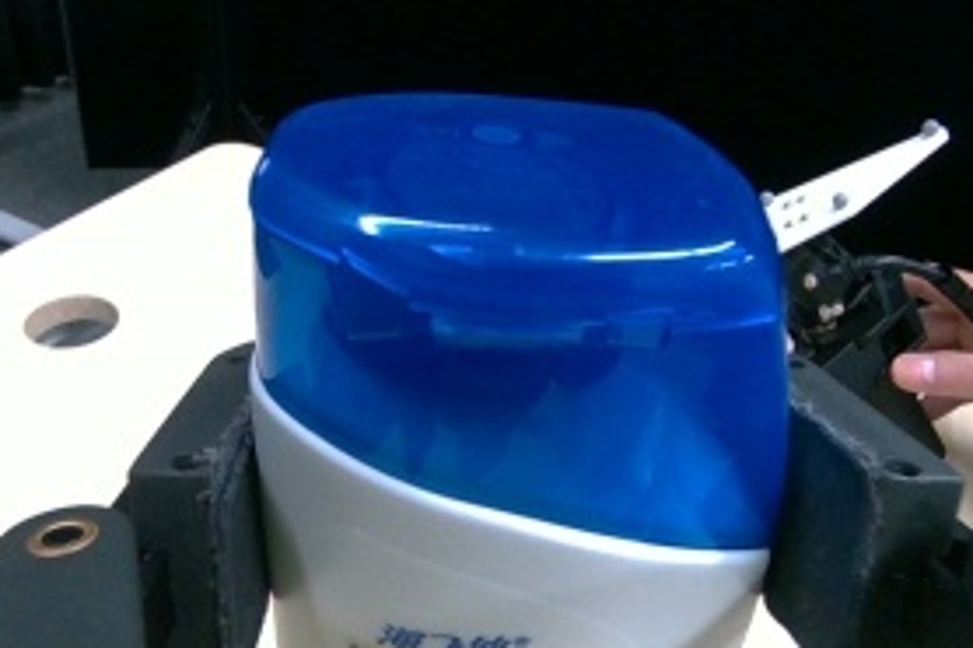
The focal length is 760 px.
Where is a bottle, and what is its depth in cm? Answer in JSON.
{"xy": [509, 394], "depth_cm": 6.5}
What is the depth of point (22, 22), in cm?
205.3
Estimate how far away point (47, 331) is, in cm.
43.7
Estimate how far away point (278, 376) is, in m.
0.073
